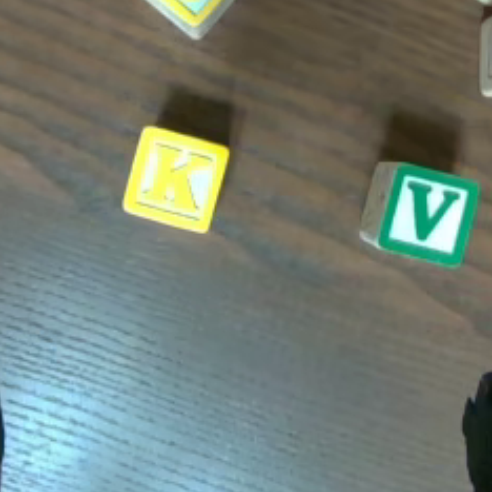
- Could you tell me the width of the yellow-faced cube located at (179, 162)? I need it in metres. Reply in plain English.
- About 0.029 m, judging by the image.
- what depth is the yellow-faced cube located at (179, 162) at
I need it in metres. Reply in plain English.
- 0.228 m or so.
